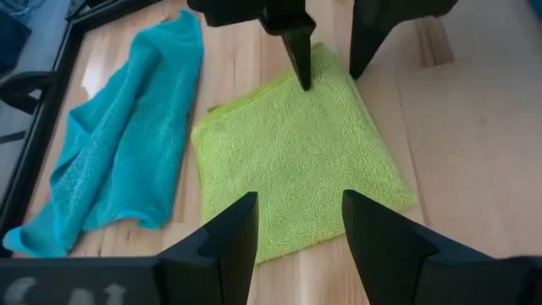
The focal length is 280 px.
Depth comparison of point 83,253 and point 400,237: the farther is point 83,253.
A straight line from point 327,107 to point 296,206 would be 8.5 cm long.
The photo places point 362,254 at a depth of 8.7 cm.
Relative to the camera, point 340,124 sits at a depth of 21.8 cm.
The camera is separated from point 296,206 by 21.5 cm.
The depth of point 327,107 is 22.7 cm.
